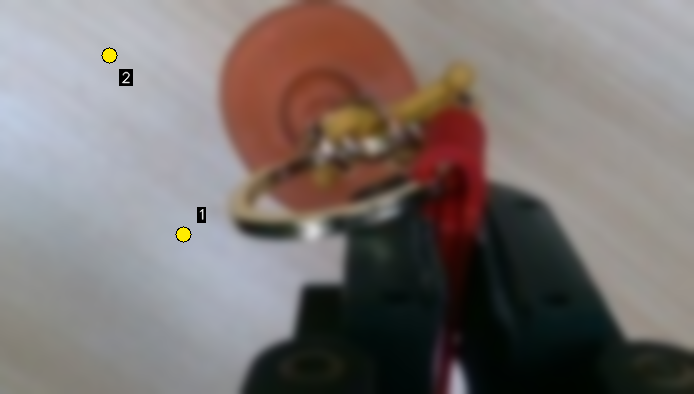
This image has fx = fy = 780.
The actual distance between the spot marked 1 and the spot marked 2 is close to 6 centimetres.
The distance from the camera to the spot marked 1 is 25 centimetres.
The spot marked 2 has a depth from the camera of 24 centimetres.
